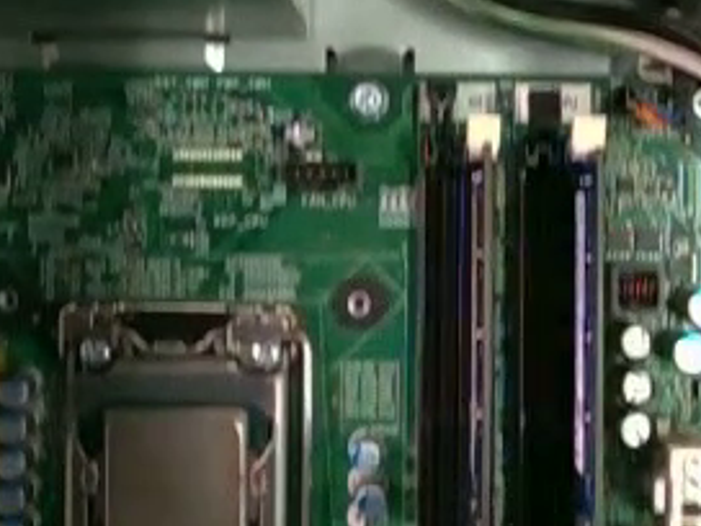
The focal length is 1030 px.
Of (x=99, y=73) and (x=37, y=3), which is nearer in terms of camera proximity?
(x=37, y=3)

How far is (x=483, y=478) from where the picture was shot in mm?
217

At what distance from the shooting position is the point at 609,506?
21.8cm

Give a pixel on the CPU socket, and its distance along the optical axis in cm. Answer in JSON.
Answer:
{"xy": [176, 480], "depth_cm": 21.7}

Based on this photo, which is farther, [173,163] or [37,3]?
[173,163]

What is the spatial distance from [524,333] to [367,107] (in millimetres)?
59

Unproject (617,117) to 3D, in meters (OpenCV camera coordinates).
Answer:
(0.058, -0.031, 0.215)

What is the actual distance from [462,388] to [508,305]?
0.065 feet

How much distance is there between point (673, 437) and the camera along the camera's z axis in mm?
208

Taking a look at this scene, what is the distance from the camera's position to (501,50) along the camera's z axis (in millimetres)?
226

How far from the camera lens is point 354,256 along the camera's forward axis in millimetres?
220

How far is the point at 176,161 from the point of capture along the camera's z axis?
22.2 cm

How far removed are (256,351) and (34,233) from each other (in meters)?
0.054

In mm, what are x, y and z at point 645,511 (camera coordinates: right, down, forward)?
(62, 52, 214)

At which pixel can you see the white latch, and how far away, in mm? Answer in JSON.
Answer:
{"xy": [583, 125], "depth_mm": 196}

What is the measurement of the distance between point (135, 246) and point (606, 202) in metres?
0.102

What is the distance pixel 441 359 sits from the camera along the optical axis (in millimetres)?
217

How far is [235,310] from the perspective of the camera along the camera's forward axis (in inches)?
8.59
